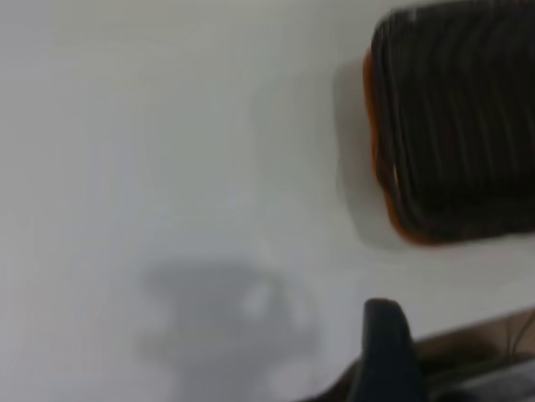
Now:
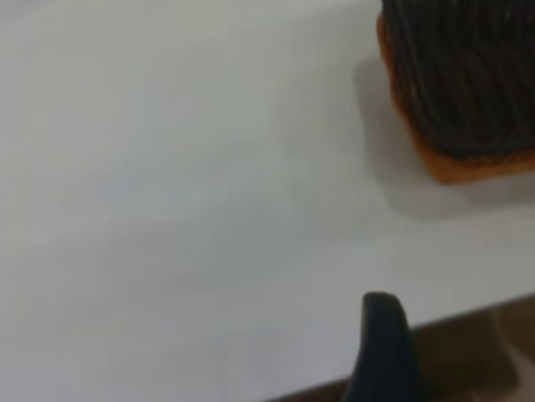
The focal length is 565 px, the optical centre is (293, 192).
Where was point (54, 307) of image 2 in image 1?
[33, 337]
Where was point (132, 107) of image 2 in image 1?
[94, 115]
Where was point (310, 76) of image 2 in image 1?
[283, 83]
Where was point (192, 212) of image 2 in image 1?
[163, 240]
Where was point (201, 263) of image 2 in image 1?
[173, 294]
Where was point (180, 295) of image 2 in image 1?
[154, 326]
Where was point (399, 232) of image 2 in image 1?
[360, 266]
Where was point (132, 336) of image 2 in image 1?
[111, 366]
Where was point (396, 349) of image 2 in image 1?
on the gripper
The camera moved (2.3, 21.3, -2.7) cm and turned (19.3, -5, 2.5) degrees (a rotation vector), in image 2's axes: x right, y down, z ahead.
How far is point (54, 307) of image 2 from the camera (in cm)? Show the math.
Same point in image 1: (33, 337)
Lens distortion: small
Corrected for the turn = (33, 337) rotated by (-19.3, 5, -2.5) degrees = (66, 570)
Shift in y = 570 - 307 = 263 px
Pixels from centre = 570 - 192 = 378 px
Depth = (focal length * move down - pixels from centre * move ahead) / shift = (565 * 21.3 - 378 * (-2.7)) / 263 = (12034.5 - (-1020.6)) / 263 = 13055.1 / 263 = 49.6 cm
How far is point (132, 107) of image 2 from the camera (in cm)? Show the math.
Same point in image 1: (94, 115)
Lens distortion: small
Corrected for the turn = (94, 115) rotated by (-19.3, 5, -2.5) degrees = (147, 315)
Shift in y = 315 - 107 = 208 px
Pixels from centre = 315 - 192 = 123 px
Depth = (focal length * move down - pixels from centre * move ahead) / shift = (565 * 21.3 - 123 * (-2.7)) / 208 = (12034.5 - (-332.1)) / 208 = 12366.6 / 208 = 59.5 cm
